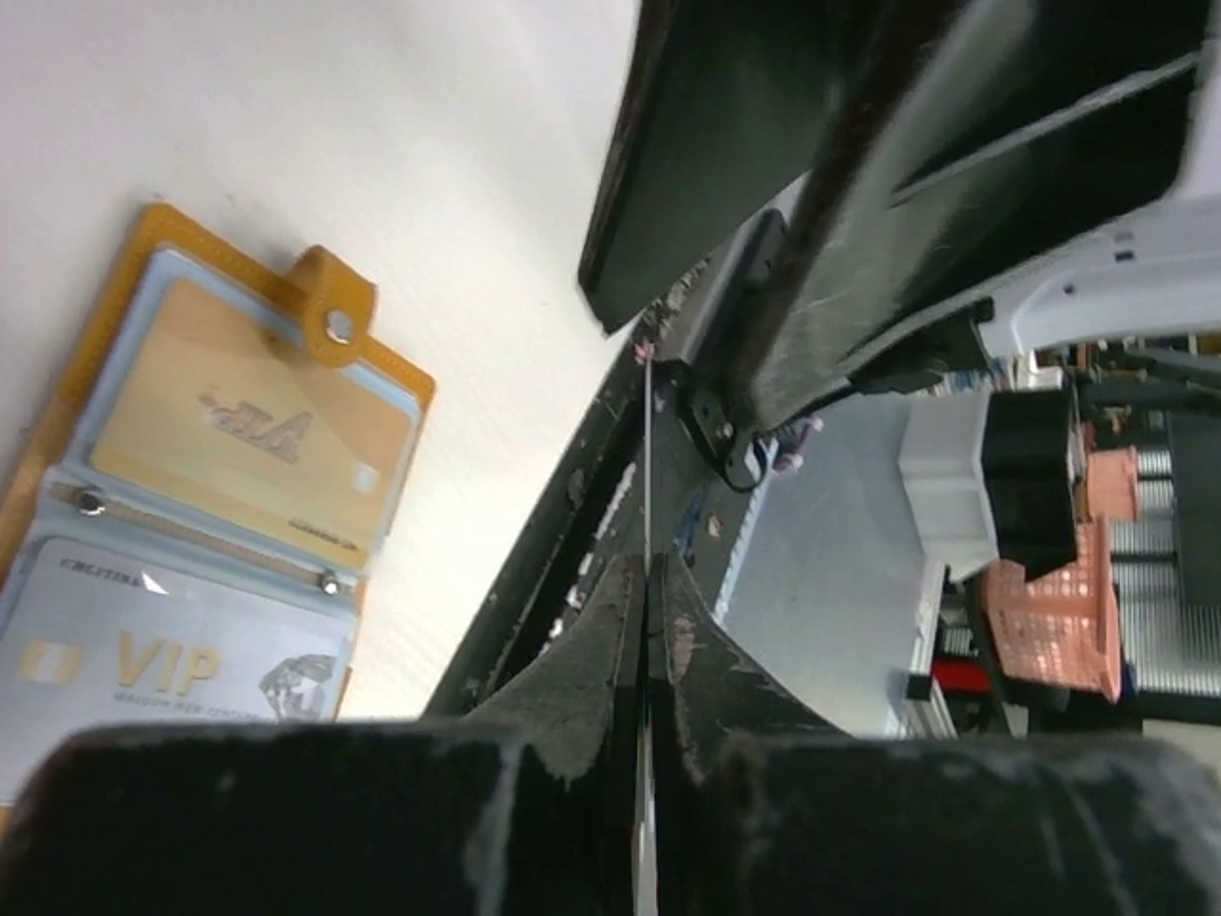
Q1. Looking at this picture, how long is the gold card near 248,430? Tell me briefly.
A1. I make the gold card near 248,430 about 85mm.

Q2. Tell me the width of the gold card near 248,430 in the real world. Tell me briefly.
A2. I'd estimate 53mm.

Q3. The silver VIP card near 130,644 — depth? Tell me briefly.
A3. I'd estimate 197mm.

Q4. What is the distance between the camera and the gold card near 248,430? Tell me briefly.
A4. Looks like 224mm.

